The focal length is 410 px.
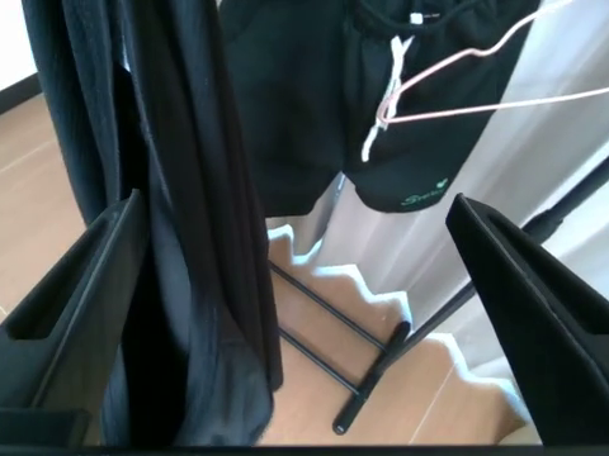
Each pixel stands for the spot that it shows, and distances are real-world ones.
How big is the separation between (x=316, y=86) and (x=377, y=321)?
3.272 feet

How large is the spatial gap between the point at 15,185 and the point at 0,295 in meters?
0.446

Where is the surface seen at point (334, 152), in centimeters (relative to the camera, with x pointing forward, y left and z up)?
(68.4, -4.7, 12.3)

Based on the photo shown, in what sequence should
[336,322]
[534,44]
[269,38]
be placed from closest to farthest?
[269,38], [534,44], [336,322]

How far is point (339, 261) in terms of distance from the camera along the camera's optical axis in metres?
1.426

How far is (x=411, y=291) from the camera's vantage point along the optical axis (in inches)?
53.60

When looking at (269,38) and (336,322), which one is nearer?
(269,38)

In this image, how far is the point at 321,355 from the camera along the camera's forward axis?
1.294 metres

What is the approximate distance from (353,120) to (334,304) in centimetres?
91.2

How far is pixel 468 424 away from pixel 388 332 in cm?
33.8

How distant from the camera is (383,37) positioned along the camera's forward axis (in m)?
0.463

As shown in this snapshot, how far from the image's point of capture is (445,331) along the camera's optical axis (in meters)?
1.343

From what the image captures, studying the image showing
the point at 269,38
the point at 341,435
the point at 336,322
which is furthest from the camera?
the point at 336,322

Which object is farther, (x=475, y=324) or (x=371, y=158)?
(x=475, y=324)

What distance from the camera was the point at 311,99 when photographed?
567mm

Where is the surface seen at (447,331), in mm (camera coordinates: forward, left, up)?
(1342, -443, -324)

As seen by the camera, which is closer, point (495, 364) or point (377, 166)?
point (377, 166)

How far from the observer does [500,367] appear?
1.218 meters

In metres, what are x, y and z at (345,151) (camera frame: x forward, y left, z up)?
(0.680, -0.065, 0.124)

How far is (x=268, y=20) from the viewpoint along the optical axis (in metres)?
0.458

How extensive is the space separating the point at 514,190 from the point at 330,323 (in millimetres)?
709

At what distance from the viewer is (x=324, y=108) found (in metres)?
0.590

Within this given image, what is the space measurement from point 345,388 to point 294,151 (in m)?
0.855
